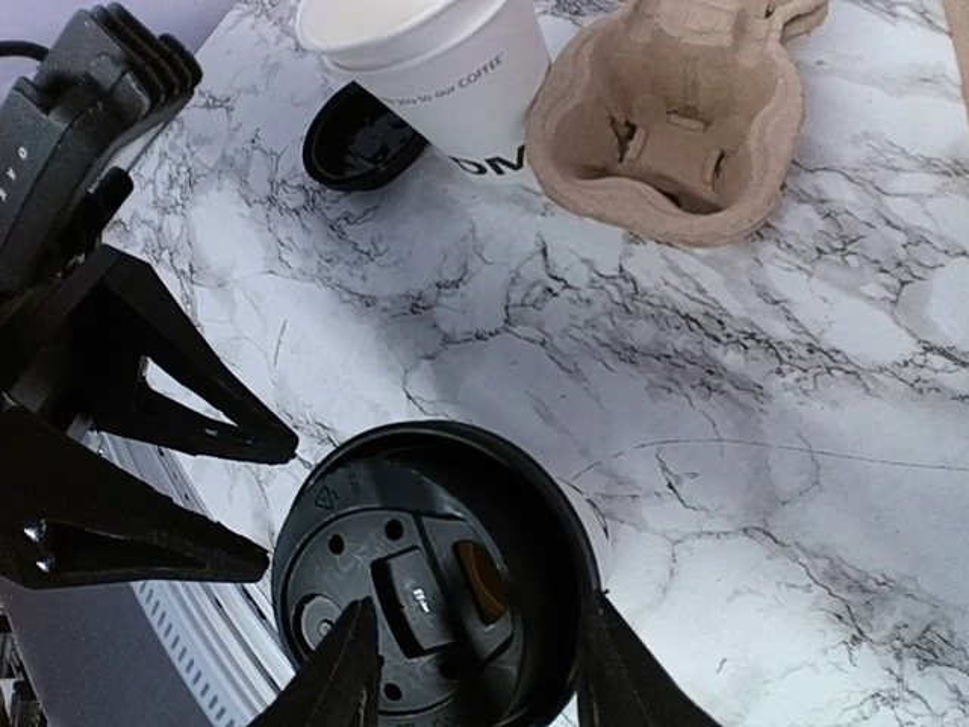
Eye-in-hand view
In a nearest-first ordering of the black lid seen at (x=358, y=147) and the cup seen at (x=459, y=67) by distance from the camera, would placing the cup seen at (x=459, y=67) first be correct or wrong?
correct
Would an arrow drawn from the gripper pointing away from the black lid seen at (x=358, y=147) aim to the right or left?
right
